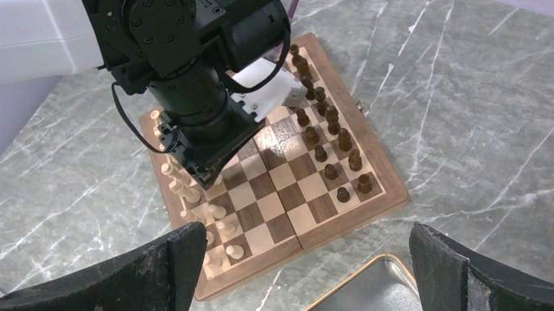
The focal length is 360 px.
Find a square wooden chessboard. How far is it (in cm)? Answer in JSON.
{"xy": [274, 191], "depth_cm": 45.5}
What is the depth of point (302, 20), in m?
0.56
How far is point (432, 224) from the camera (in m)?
0.44
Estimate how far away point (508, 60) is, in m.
0.49
